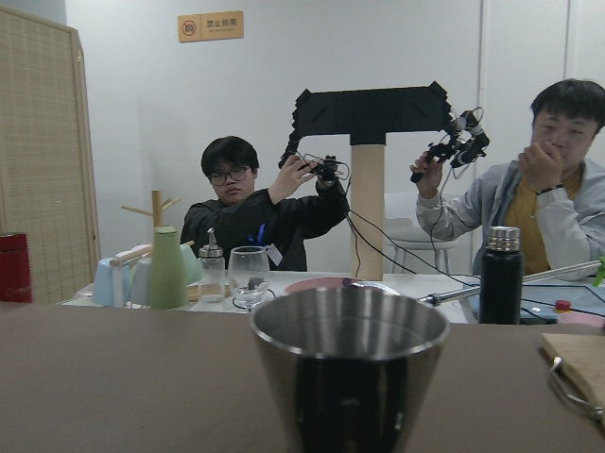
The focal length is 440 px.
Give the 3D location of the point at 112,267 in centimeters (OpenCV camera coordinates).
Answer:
(-36.5, 7.4, 84.4)

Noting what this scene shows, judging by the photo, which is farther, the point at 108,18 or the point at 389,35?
the point at 108,18

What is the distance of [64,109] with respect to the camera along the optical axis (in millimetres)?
1807

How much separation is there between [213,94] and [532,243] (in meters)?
1.928

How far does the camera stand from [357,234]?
126.0cm

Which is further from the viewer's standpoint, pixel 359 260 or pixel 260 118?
pixel 260 118

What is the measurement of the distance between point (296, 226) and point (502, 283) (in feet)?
2.729

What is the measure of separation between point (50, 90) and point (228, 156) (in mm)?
878

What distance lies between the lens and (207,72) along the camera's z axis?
255.2 cm

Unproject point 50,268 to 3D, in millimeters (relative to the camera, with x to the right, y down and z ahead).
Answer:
(-1021, 160, 1774)

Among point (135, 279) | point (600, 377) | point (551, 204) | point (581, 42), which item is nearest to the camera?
point (600, 377)

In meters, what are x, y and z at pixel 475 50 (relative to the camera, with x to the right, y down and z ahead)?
(0.906, -0.938, 2.302)

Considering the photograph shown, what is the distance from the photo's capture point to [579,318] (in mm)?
734

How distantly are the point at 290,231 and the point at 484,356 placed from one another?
990 mm

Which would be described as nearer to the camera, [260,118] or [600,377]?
[600,377]

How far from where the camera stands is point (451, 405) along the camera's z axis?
1.459ft

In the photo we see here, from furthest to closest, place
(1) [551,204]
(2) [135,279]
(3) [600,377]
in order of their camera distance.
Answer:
(1) [551,204]
(2) [135,279]
(3) [600,377]

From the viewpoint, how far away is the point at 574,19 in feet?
7.191

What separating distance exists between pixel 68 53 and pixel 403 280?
162.4 cm

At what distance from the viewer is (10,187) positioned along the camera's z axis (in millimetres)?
1605

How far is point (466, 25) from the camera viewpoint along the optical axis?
2.290m

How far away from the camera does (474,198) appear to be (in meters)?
1.539

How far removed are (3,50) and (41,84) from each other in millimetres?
175
